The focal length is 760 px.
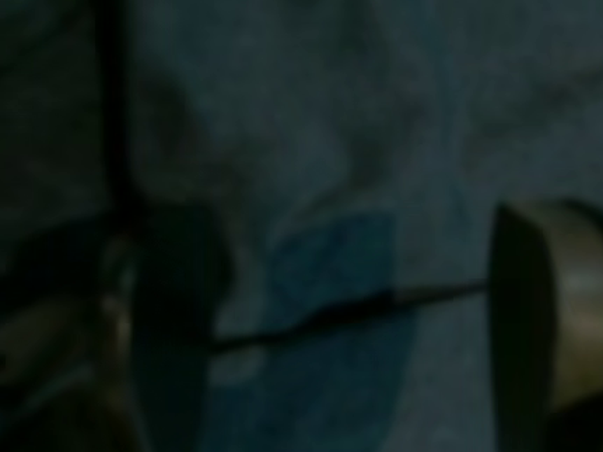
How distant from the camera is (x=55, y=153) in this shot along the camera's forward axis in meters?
0.136

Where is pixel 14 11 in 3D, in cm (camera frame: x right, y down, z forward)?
(-4.8, -3.6, 14.0)

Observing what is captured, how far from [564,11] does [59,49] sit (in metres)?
0.108

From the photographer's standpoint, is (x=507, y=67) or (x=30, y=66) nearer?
(x=30, y=66)

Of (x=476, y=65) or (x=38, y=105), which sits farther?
(x=476, y=65)

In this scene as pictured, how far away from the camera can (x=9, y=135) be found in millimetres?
136

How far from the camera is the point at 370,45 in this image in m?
0.157

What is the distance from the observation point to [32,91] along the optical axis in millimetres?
140

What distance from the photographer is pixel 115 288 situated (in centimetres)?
8.6

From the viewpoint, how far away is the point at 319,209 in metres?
0.156

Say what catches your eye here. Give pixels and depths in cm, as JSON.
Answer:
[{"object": "shirt", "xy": [589, 41], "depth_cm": 17.3}]

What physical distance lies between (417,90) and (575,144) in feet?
0.120

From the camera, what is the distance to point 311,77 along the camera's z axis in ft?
0.510

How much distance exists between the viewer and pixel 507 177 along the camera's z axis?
6.48 inches

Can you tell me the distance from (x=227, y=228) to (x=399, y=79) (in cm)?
4.7

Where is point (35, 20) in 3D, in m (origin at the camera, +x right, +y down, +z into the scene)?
(-0.045, -0.035, 0.141)
